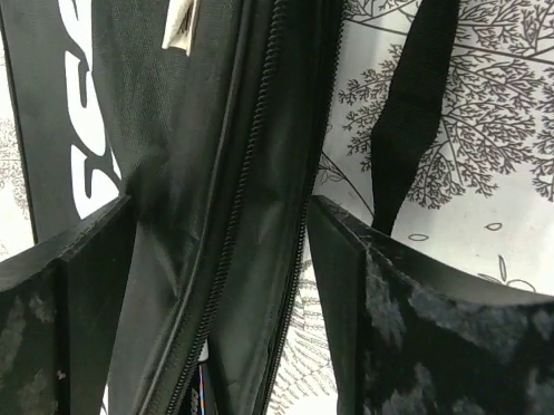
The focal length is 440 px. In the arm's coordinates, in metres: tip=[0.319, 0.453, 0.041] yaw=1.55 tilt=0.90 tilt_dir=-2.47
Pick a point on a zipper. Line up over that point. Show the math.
Zipper: at (248, 158)
Spot straight below the gripper: (217, 208)
Error right in the image: about 0.024 m
Error up in the image: about 0.023 m
Image right, in the arm's axes = (cos(yaw), sin(yaw)) = (cos(1.55), sin(1.55)) = (0.021, 1.000)
Image up, in the arm's axes = (-sin(yaw), cos(yaw)) = (-1.000, 0.021)
Move = error right * image right + error up * image up = 0.024 * (0.021, 1.000) + 0.023 * (-1.000, 0.021) = (-0.022, 0.024) m
Target = tip + move = (0.319, 0.453) + (-0.022, 0.024) = (0.297, 0.477) m
Length of the move = sqrt((-0.022)^2 + 0.024^2) = 0.033 m
Lined up already (within 0.02 m)? 0.033 >= 0.02, so no
